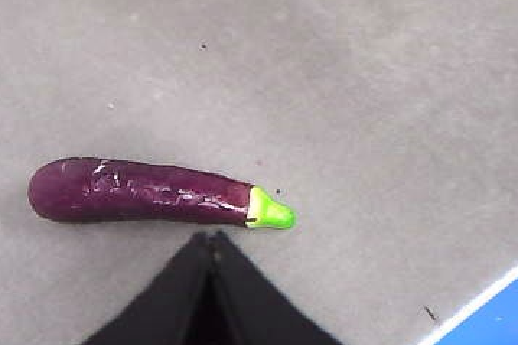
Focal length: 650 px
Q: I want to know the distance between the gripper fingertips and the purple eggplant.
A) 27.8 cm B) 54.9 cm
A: A)
